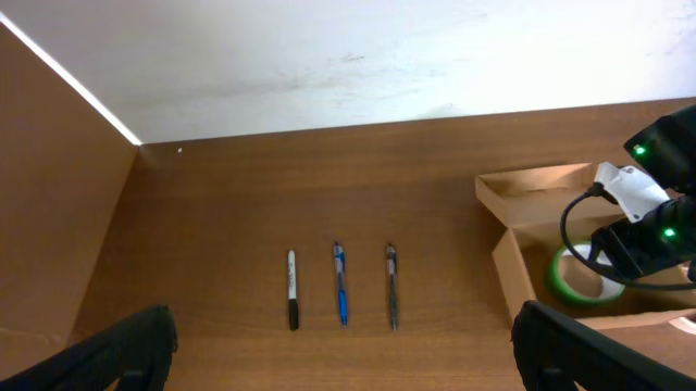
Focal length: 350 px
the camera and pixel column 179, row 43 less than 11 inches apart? No
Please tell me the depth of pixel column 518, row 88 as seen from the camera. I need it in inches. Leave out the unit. 26.4
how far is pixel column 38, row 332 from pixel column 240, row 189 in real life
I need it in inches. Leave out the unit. 15.5
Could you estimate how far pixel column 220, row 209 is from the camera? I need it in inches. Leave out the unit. 27.4
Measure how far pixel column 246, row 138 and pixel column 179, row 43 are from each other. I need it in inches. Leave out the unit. 9.5
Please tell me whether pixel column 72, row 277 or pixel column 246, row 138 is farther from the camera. pixel column 246, row 138
